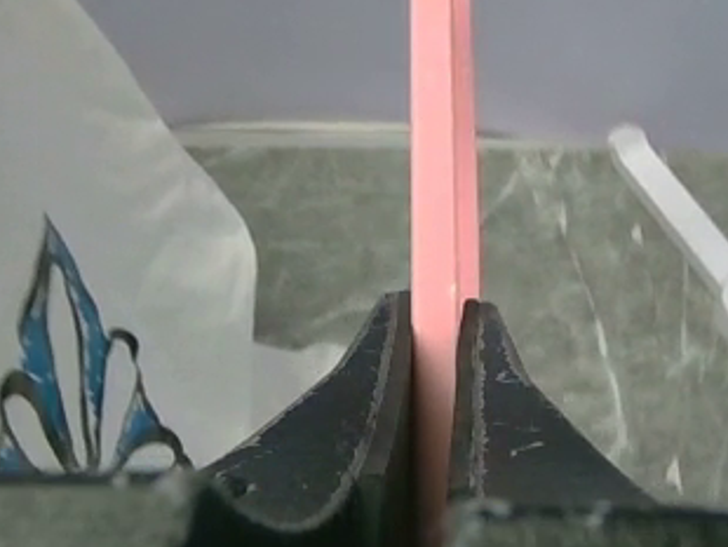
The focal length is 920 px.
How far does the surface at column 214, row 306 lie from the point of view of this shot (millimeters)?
497 millimeters

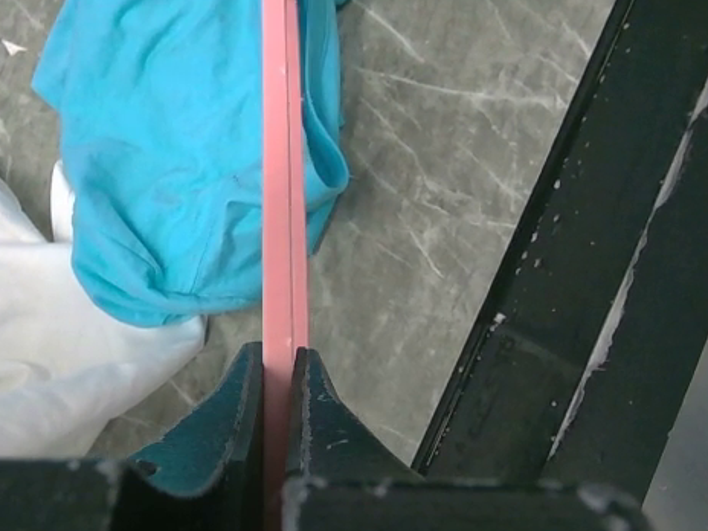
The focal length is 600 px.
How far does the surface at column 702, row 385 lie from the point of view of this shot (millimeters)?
366 millimeters

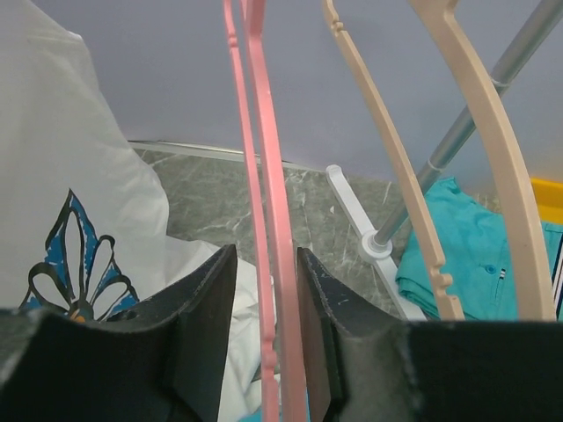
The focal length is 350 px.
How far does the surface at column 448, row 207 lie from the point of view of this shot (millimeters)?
667 millimeters

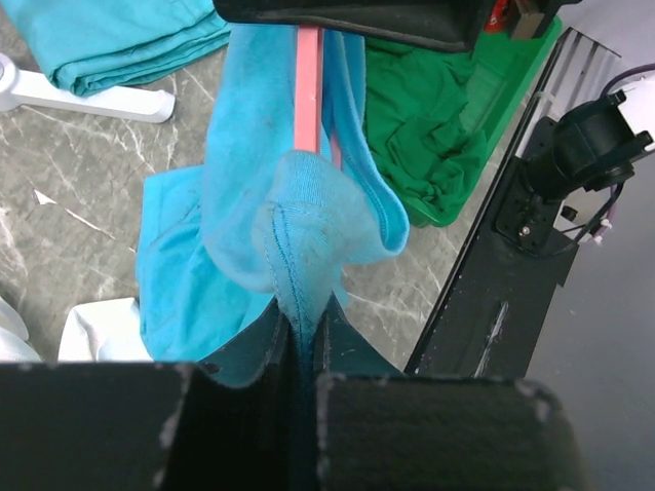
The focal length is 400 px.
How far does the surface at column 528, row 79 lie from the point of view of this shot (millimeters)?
502 millimeters

